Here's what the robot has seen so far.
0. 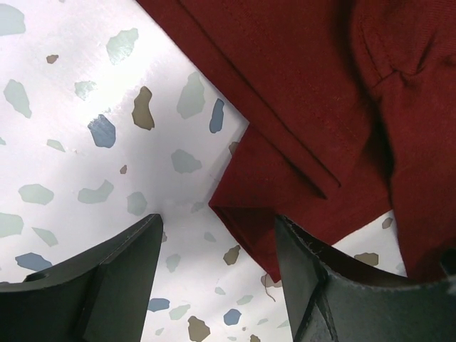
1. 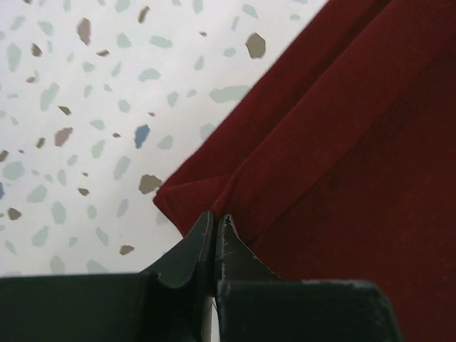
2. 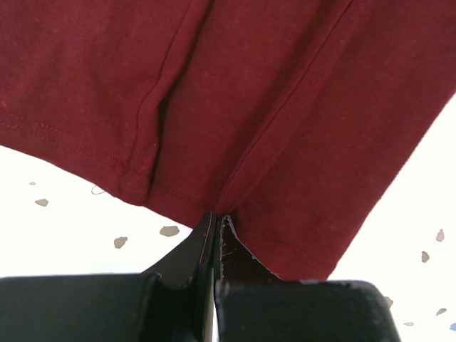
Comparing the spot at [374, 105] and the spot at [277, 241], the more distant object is the spot at [277, 241].
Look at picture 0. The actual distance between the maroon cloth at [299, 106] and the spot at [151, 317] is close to 160 mm.
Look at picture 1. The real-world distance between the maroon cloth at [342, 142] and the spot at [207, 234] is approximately 113 mm.
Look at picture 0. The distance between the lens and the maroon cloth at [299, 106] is 124 mm.
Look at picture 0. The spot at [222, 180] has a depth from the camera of 138 mm.
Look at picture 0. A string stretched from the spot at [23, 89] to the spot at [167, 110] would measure 61 mm.
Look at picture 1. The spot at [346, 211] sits 185 mm from the camera.
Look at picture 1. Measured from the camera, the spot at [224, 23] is 205 mm away.
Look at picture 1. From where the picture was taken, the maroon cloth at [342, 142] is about 176 mm away.
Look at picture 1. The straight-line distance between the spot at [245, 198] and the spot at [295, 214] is 40 mm.
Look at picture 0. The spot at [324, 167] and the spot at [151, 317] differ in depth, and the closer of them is the spot at [324, 167].
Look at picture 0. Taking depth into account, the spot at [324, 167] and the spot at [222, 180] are 49 mm apart.
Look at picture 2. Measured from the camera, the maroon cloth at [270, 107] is 155 mm away.
